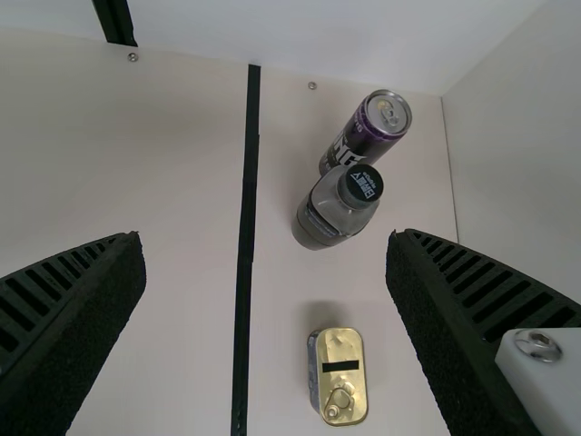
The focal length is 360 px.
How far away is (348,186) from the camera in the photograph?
1.058 feet

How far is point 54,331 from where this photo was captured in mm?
67

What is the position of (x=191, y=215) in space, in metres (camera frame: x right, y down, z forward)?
(-0.125, -0.002, 0.445)

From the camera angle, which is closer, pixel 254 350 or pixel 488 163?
pixel 254 350

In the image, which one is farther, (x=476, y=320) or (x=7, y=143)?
(x=7, y=143)

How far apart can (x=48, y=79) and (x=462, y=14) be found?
530 mm

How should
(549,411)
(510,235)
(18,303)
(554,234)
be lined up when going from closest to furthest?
(549,411) → (18,303) → (554,234) → (510,235)

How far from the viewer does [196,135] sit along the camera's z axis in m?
0.476

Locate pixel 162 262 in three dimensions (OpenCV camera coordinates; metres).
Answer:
(-0.153, 0.053, 0.423)

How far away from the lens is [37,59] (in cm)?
45.6

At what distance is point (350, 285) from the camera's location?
0.468 metres

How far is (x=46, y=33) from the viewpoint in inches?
18.43

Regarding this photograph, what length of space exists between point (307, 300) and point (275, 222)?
0.107 m

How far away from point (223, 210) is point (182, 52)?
0.240 metres

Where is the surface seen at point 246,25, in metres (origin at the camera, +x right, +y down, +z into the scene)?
(-0.058, -0.248, 0.459)

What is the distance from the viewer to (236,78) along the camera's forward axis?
1.686 feet

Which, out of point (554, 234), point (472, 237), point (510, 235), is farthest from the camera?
point (472, 237)

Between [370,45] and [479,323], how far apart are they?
1.631 ft

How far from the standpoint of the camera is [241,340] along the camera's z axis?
1.376ft

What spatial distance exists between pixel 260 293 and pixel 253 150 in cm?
19.3

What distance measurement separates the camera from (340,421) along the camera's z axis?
14.77 inches

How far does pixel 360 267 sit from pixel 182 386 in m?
0.260

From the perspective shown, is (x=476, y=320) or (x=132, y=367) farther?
(x=132, y=367)
